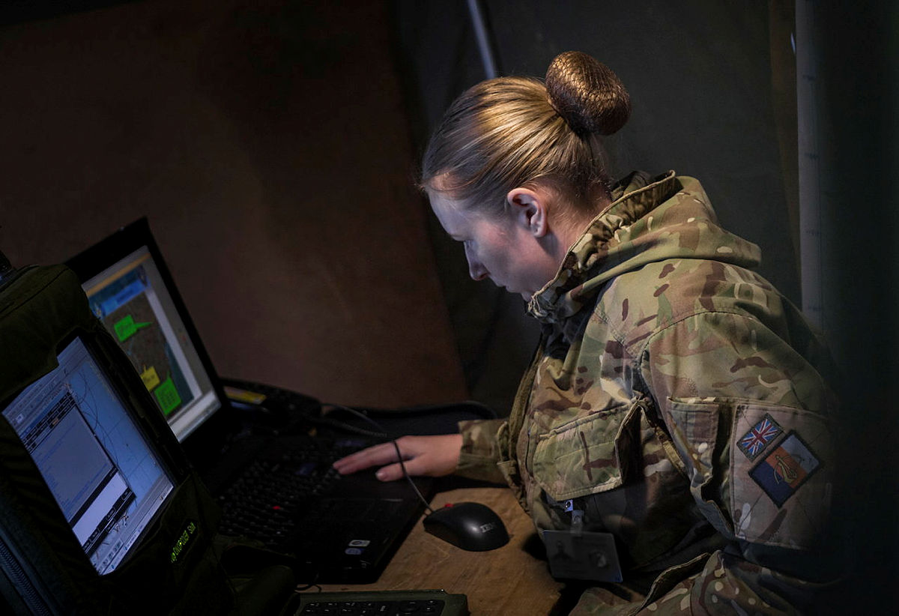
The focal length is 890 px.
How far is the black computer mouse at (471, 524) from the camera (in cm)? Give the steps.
Endpoints: (423, 528), (506, 528)
Physical size ≈ 11.7 cm
Size in pixels = 506 − 423 = 83 px
Distance from the camera = focal length × physical size / size in pixels = 890 × 11.7 / 83 = 125.5 cm
